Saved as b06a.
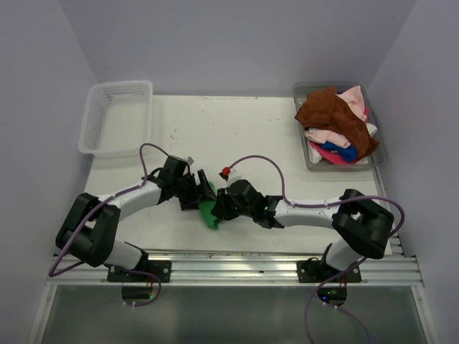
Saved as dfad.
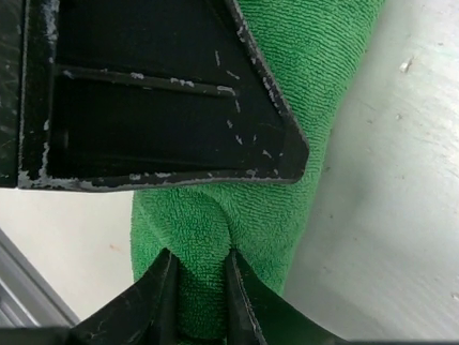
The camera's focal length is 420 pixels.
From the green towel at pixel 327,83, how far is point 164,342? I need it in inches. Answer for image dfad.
3.8 inches.
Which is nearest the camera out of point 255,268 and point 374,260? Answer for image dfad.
Point 255,268.
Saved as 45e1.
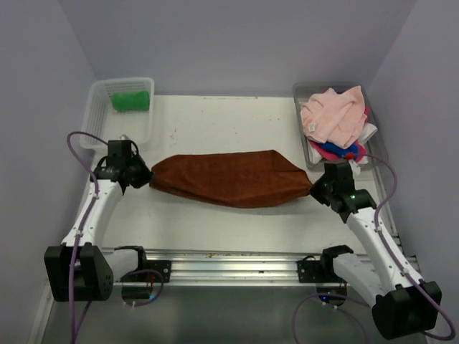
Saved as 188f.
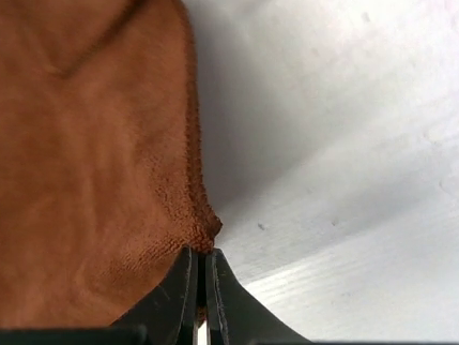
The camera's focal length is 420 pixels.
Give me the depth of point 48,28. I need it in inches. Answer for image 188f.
10.3 inches.
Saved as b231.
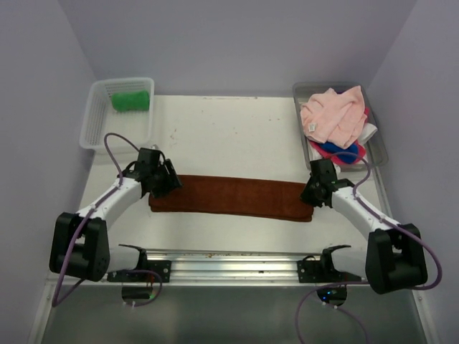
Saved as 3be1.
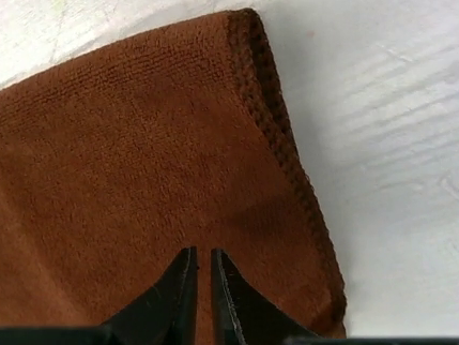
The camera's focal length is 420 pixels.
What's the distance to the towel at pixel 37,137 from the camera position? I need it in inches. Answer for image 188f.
11.3 inches.
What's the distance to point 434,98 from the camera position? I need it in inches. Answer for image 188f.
8.2 inches.
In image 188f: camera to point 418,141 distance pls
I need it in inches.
8.4 inches.
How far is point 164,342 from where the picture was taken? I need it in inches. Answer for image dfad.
4.1 inches.
